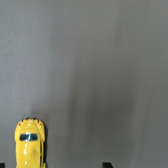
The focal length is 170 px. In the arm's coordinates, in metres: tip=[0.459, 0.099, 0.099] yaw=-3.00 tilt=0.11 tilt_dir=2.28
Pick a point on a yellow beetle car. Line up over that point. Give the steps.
Yellow beetle car: pixel (29, 151)
Spot straight below the gripper: (54, 129)
Gap right in the picture ≈ -0.035 m
Gap up in the picture ≈ -0.017 m
Picture right, in the arm's axes = (cos(yaw), sin(yaw)) = (cos(-3.00), sin(-3.00)) = (-0.990, -0.141)
Picture up, in the arm's axes = (-sin(yaw), cos(yaw)) = (0.141, -0.990)
Move = gap right × picture right + gap up × picture up = -0.035 × (-0.990, -0.141) + (-0.017) × (0.141, -0.990) = (0.032, 0.022) m
New position = tip + move = (0.459, 0.099) + (0.032, 0.022) = (0.491, 0.121) m
Length of the move = √(0.032² + 0.022²) = 0.039 m
Lined up before moving (within 0.02 m)? 0.039 ≥ 0.02, so no
